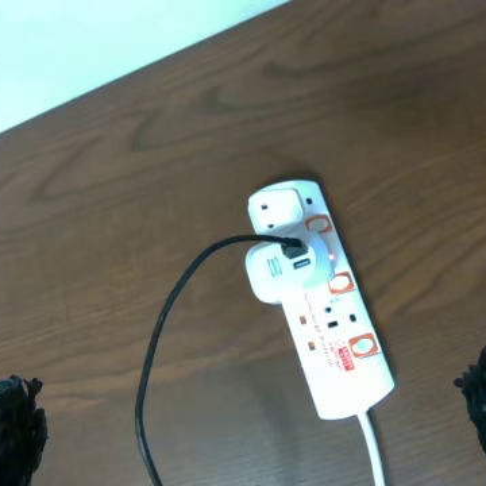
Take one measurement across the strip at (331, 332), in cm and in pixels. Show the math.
Real size ~ 6.7 cm
Opposite edges: (295, 347), (370, 318)
Apparent size = sqrt((370 - 295)**2 + (347 - 318)**2) = 80 px
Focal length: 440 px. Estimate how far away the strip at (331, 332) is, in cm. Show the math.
Distance = focal length * real size / apparent size = 440 * 6.7 / 80 = 36.9 cm
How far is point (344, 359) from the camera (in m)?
0.352
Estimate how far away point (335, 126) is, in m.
0.427
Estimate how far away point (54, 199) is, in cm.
50.3
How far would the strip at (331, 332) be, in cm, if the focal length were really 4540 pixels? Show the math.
Distance = focal length * real size / apparent size = 4540 * 6.7 / 80 = 380.2 cm
